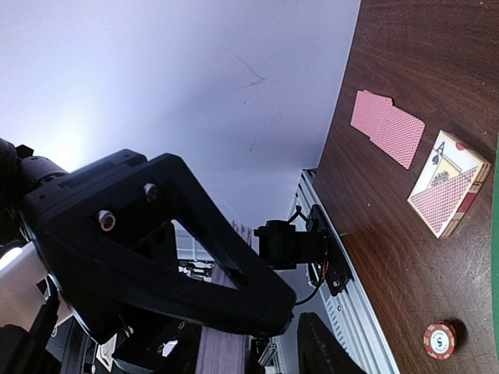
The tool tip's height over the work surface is 22.5 cm.
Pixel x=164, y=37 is 34.9 cm above the work surface.
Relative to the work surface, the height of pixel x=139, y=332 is 28.1 cm.
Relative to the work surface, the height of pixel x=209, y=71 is 25.3 cm.
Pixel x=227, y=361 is 24.0 cm above the work surface.
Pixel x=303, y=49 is 7.5 cm above the work surface.
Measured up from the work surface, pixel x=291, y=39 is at 10.2 cm.
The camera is 24.8 cm above the work surface.
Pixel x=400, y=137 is 0.0 cm above the work surface.
